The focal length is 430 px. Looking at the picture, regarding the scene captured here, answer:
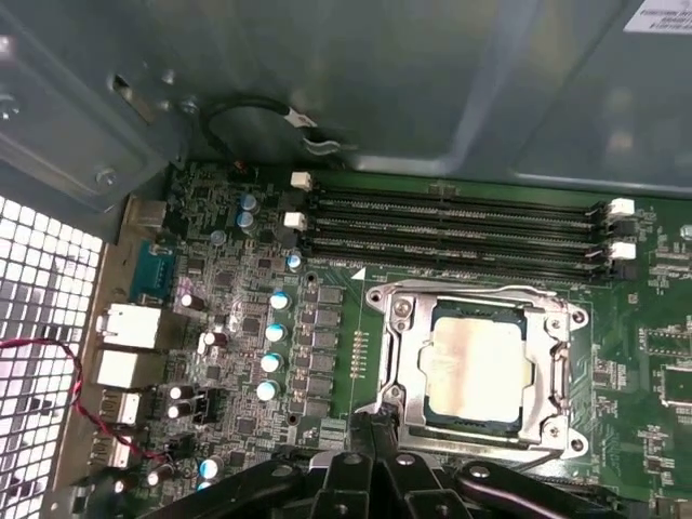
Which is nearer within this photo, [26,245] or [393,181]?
[26,245]

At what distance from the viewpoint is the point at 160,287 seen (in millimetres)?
209

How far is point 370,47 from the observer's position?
13.6 cm

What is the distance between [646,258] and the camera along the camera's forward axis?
0.203 m

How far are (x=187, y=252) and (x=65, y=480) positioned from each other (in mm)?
109

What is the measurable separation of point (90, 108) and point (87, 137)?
0.035 feet

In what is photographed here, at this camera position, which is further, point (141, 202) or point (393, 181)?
point (393, 181)

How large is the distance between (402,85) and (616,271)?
0.410 feet

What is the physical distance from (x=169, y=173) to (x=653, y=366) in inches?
9.98

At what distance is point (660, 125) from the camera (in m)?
0.156

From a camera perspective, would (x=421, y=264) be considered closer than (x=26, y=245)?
No

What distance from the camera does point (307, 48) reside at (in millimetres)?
140

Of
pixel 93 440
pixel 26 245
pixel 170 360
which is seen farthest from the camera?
pixel 170 360

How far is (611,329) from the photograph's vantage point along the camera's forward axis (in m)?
0.197

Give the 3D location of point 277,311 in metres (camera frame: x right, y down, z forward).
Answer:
(-0.033, 0.022, 0.208)

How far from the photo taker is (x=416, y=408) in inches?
7.45

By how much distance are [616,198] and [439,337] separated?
0.333 feet

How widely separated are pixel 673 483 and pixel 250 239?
22.0cm

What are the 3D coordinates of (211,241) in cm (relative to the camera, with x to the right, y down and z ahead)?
(-6.8, -1.2, 21.9)

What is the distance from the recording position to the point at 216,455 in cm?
19.6

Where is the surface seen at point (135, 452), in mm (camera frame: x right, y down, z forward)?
(-92, 82, 187)

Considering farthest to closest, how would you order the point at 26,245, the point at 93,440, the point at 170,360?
1. the point at 170,360
2. the point at 93,440
3. the point at 26,245

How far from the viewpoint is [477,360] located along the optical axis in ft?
0.624
